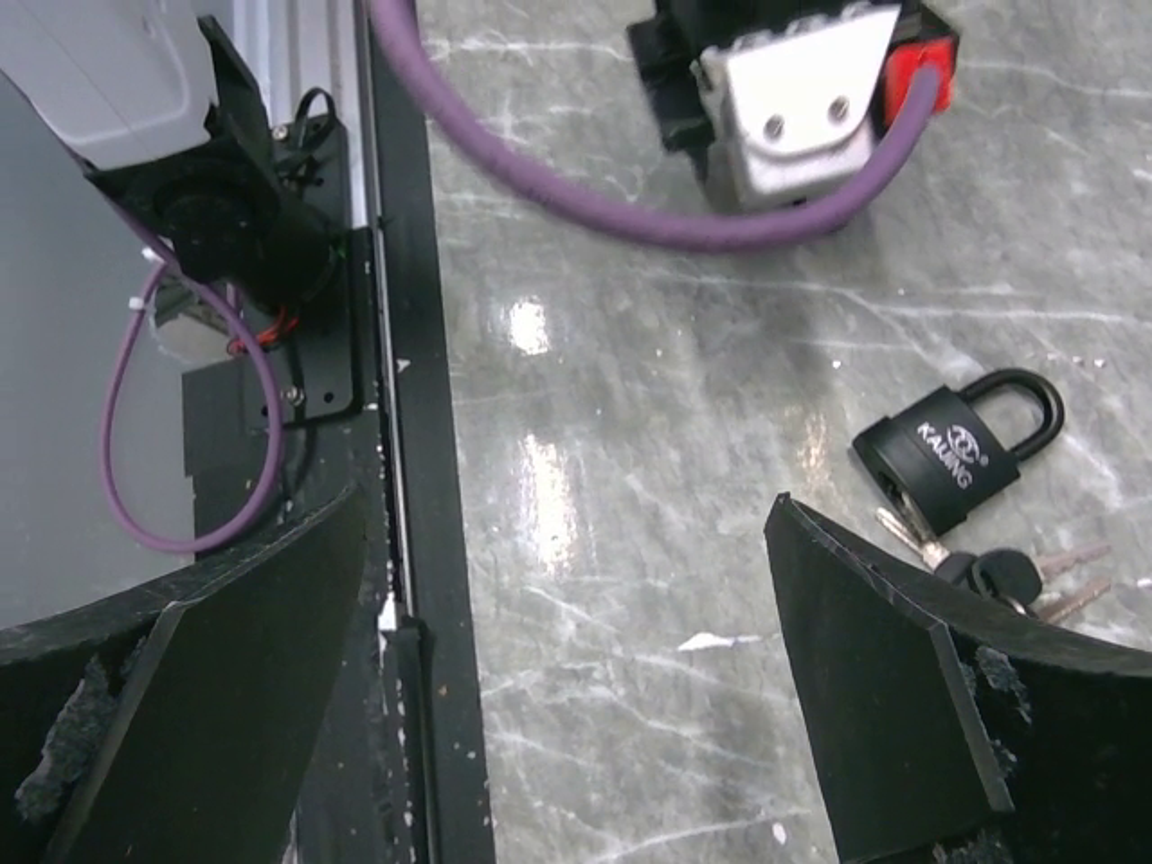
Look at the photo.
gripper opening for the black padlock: 2.0 in.
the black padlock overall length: 3.6 in.
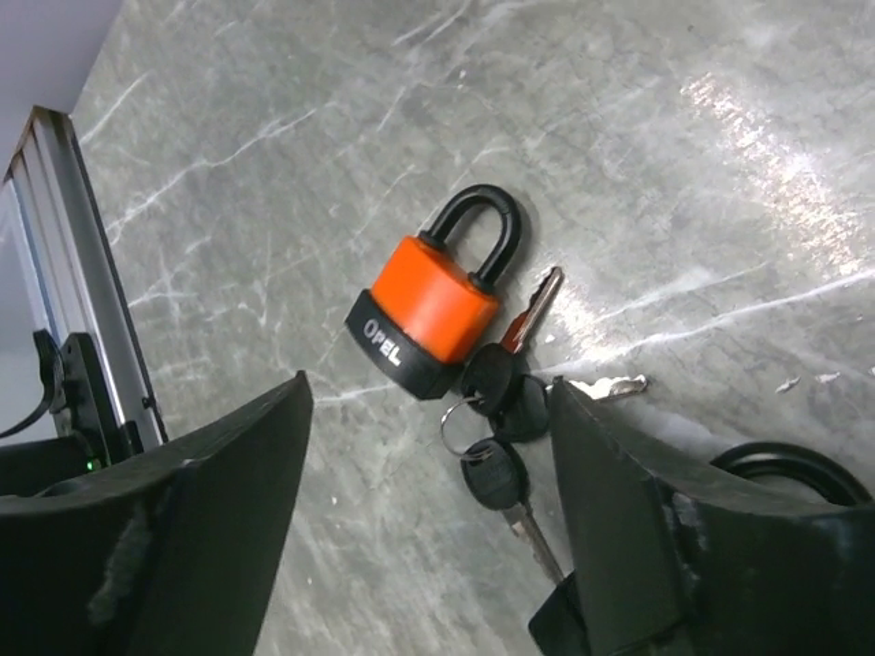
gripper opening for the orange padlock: 1.6 in.
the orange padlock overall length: 2.8 in.
